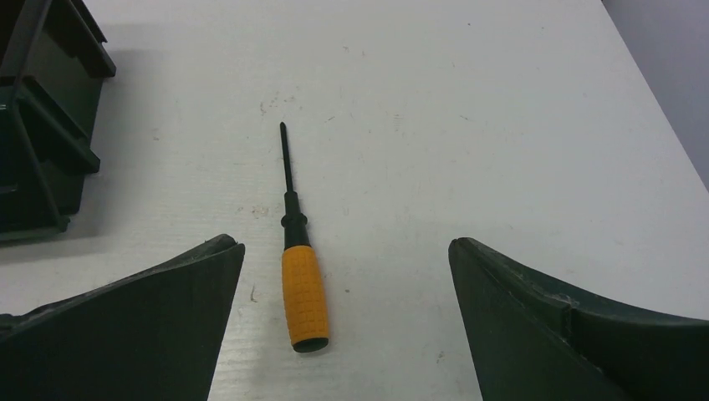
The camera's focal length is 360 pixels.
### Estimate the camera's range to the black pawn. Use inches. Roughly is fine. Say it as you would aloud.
no black pawn in this image

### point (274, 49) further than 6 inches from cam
yes

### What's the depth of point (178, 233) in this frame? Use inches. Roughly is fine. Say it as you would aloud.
nine inches

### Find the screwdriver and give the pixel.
(303, 292)

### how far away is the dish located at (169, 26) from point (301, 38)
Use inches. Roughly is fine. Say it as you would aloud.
no dish in this image

